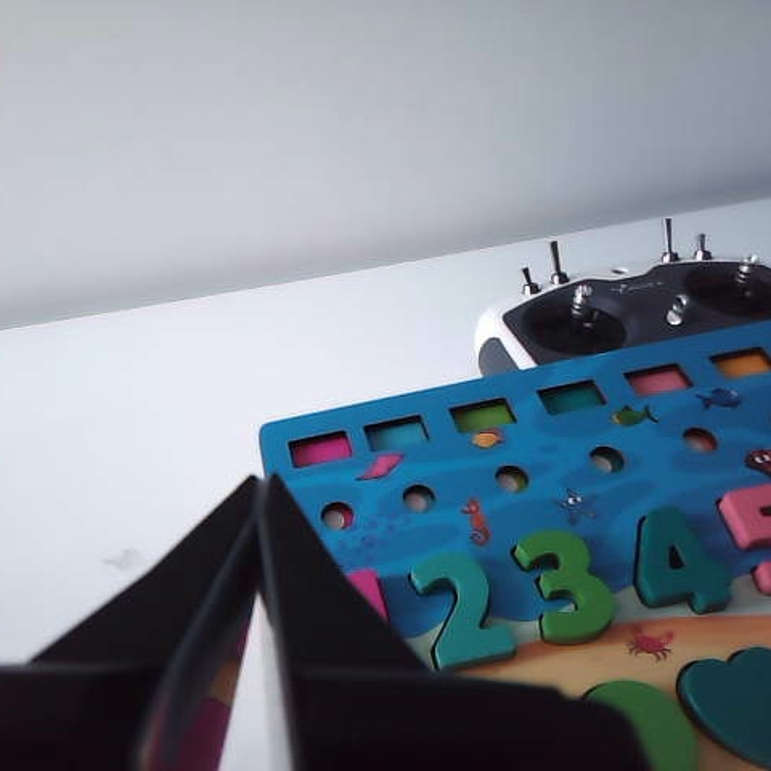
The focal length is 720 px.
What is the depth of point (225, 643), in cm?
10.7
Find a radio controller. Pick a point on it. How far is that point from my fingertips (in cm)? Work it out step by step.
Where the fingertips would meet: pixel (269, 496), depth ≈ 13.7 cm
Radio controller: pixel (641, 310), depth ≈ 37.0 cm
Ahead = object depth - fingertip depth = 37.0 - 13.7 = 23.3 cm
Right of the fingertips ≈ 18.0 cm
Down from the fingertips ≈ -6.0 cm
Total distance = √(ahead² + right² + down²) = √(23.3² + 18.0² + (-6.0)²) = 30.0 cm
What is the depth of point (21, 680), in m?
0.062
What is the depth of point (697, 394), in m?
0.308
